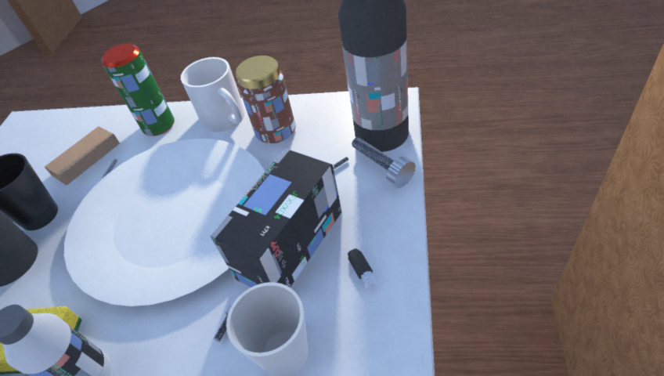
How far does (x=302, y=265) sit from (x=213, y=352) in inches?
5.10

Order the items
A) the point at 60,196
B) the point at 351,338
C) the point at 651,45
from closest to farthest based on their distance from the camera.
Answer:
the point at 351,338
the point at 60,196
the point at 651,45

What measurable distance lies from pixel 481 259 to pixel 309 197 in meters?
0.931

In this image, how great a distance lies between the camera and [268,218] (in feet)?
1.564

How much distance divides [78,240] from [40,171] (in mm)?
196

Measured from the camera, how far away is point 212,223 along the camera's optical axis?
1.943 ft

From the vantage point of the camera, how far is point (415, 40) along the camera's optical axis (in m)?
2.033

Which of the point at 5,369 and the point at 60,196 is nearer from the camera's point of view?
the point at 5,369

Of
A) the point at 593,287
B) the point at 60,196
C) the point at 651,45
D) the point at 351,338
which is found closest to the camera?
the point at 351,338

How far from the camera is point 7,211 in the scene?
0.593 metres

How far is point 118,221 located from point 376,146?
0.355 m

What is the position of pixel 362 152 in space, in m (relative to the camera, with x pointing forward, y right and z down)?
(0.619, 0.040, -0.047)

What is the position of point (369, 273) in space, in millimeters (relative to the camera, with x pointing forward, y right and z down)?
(508, 40, 93)

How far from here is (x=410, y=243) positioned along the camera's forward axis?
1.763 feet

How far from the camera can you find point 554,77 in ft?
5.730

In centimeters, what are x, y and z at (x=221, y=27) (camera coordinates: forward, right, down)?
(234.0, -54.8, -79.7)

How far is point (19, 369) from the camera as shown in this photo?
405mm

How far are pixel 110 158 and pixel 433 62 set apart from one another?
1492 millimetres

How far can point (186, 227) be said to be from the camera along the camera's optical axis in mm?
594

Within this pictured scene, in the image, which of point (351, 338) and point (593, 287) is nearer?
point (351, 338)

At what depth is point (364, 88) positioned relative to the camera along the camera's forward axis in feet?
1.848

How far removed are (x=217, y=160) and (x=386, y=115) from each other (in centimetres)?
24.4

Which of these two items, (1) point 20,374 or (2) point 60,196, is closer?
(1) point 20,374
